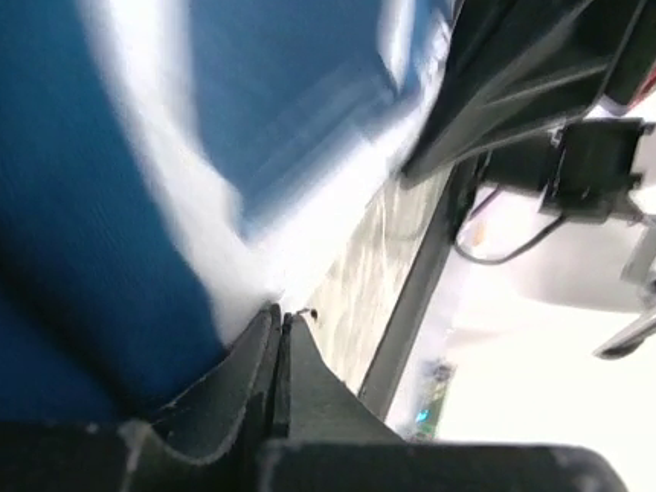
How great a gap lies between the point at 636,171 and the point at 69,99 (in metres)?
0.510

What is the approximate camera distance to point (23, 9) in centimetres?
6.6

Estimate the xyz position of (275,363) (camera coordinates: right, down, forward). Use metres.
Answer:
(-0.010, 0.021, 0.109)

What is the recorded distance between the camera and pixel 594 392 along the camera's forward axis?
46.09 inches

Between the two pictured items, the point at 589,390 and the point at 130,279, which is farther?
the point at 589,390

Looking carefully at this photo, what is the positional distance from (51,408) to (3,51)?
2.06 inches

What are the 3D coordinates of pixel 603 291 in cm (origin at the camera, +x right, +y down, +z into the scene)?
(50.2, 8.4, 110.0)

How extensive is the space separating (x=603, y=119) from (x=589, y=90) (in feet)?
1.108

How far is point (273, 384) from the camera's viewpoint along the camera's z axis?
9.9 cm

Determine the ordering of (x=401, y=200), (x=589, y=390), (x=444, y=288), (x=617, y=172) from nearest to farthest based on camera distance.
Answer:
(x=401, y=200), (x=617, y=172), (x=444, y=288), (x=589, y=390)

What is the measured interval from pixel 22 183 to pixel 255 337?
0.059 m

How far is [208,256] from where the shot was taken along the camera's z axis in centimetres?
10.8

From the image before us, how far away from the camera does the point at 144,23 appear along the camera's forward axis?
0.081m

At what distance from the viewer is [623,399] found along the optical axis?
3.760 ft

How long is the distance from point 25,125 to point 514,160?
1.732 feet

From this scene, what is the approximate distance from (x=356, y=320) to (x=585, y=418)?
1055 mm

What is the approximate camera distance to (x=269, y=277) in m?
0.134

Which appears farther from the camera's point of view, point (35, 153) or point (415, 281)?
point (415, 281)

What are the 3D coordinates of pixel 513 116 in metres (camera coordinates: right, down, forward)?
(0.068, -0.048, 0.222)

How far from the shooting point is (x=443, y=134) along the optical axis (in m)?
0.202

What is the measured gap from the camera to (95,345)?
0.302ft

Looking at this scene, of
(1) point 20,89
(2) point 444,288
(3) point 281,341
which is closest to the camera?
(1) point 20,89

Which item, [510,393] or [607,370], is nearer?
[607,370]
